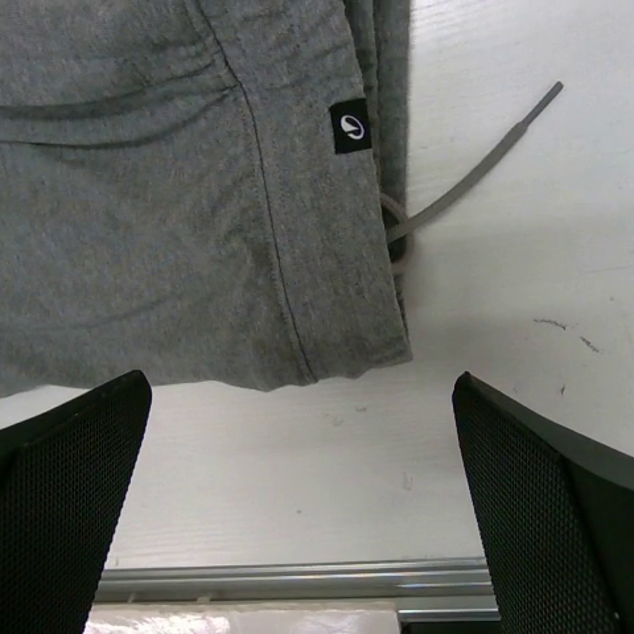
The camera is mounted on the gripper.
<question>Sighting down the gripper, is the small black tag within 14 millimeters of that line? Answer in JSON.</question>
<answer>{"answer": false}</answer>
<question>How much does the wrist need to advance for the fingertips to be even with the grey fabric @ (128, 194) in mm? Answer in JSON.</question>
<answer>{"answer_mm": 112}</answer>
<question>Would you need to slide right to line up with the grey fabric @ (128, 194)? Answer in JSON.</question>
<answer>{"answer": false}</answer>
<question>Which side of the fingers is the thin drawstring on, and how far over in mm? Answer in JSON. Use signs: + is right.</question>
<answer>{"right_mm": 43}</answer>
